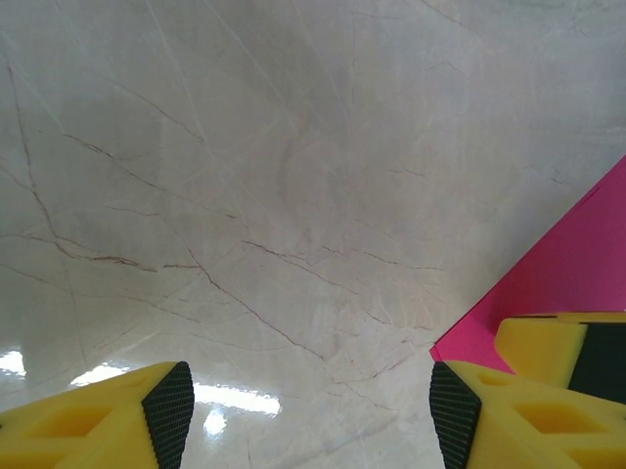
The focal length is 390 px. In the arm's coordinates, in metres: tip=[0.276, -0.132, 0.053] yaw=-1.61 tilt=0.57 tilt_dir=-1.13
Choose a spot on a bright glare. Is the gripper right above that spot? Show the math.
Bright glare: pixel (250, 401)
Where the gripper would land: (252, 324)
Gap right in the image: about -0.002 m
Gap up in the image: about -0.028 m
Image right, in the arm's axes = (cos(yaw), sin(yaw)) = (cos(-1.61), sin(-1.61)) = (-0.039, -0.999)
Image up, in the arm's axes = (-sin(yaw), cos(yaw)) = (0.999, -0.039)
Move = gap right * image right + gap up * image up = -0.002 * (-0.039, -0.999) + (-0.028) * (0.999, -0.039) = (-0.028, 0.003) m
Target = tip + move = (0.276, -0.132) + (-0.028, 0.003) = (0.248, -0.129) m
Distance to move = sqrt((-0.028)^2 + 0.003^2) = 0.028 m
Lined up (within 0.02 m)? 0.028 >= 0.02, so no
